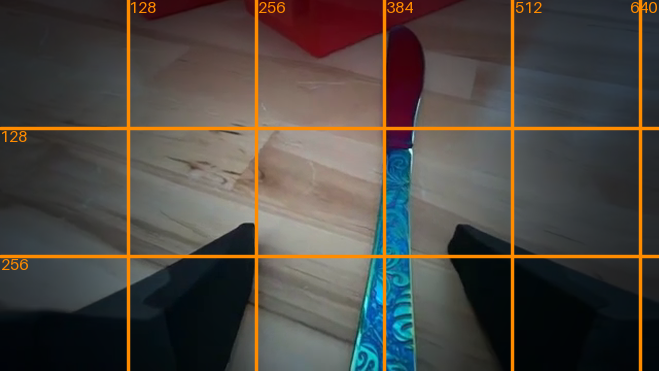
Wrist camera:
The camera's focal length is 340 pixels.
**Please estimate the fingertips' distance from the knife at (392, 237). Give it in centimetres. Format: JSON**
{"result_cm": 1.1}

